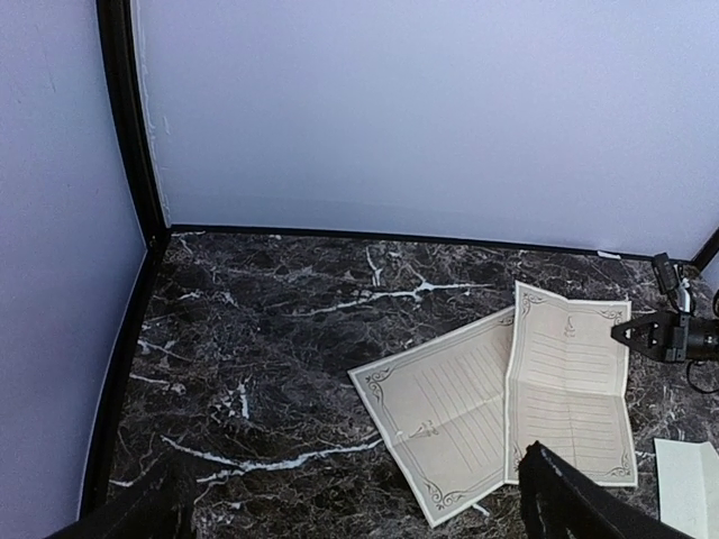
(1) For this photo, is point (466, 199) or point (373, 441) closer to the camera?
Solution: Between point (466, 199) and point (373, 441), the one closer to the camera is point (373, 441).
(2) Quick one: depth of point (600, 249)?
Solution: Seen from the camera, point (600, 249) lies at a depth of 65.2 centimetres.
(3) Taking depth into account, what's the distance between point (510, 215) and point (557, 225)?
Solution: The direct distance between point (510, 215) and point (557, 225) works out to 10.4 centimetres.
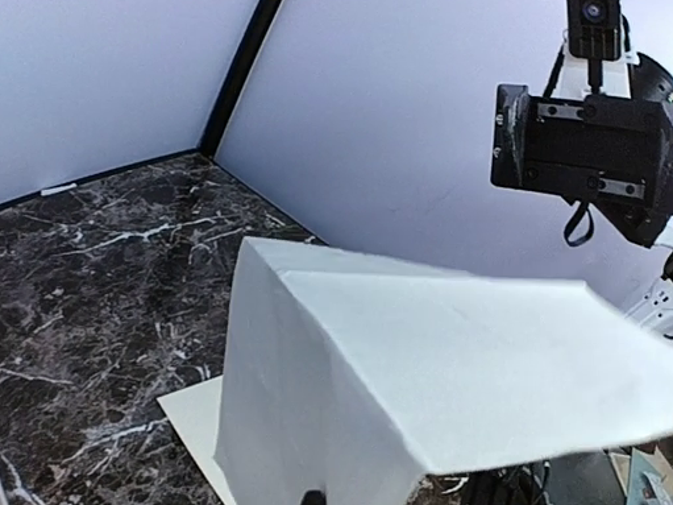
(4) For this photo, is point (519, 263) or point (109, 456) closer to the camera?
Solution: Between point (519, 263) and point (109, 456), the one closer to the camera is point (109, 456).
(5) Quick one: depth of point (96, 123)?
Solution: Seen from the camera, point (96, 123) lies at a depth of 61.0 centimetres.
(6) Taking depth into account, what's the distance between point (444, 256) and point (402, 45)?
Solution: The direct distance between point (444, 256) and point (402, 45) works out to 38.1 centimetres.
